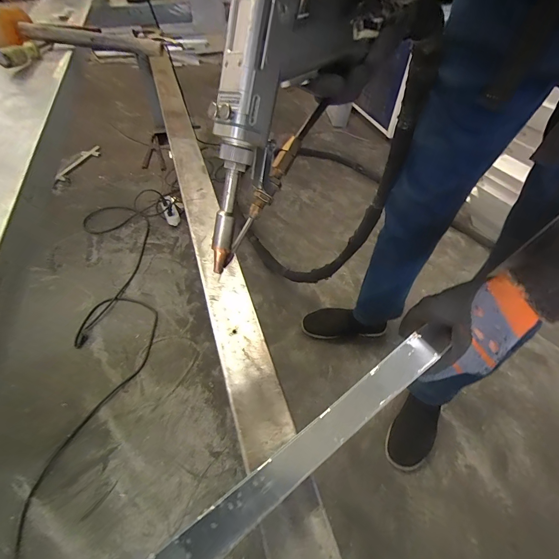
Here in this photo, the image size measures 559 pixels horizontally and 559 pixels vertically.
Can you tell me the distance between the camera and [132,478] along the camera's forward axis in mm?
745

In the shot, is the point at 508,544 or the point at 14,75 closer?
the point at 14,75

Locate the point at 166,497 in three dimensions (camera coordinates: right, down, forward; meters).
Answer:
(-0.266, 0.511, 0.719)

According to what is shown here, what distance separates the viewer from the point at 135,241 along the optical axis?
1.232m

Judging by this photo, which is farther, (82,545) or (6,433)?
(6,433)

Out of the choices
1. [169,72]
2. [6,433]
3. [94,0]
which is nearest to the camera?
[6,433]

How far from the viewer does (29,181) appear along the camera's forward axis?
392 mm

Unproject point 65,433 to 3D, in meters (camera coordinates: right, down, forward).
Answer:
(-0.573, 0.413, 0.821)

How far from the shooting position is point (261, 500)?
9.53 inches

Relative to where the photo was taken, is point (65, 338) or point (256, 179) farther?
point (65, 338)

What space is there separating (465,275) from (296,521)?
1.128 meters

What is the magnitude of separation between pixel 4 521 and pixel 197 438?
445mm

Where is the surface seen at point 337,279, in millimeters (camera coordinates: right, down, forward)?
(214, -1, 1132)

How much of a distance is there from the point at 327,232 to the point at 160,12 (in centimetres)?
110.0

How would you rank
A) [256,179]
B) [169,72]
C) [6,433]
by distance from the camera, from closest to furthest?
1. [256,179]
2. [6,433]
3. [169,72]

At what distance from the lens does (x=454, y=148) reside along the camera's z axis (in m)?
0.504

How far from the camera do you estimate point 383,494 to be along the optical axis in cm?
74.1

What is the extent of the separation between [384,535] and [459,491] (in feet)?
0.701

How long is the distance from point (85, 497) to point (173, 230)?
91.6 centimetres

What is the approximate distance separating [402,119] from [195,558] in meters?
0.627

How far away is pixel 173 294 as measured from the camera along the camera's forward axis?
1087mm

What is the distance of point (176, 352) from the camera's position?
3.121ft

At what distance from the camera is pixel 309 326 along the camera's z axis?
3.322 feet
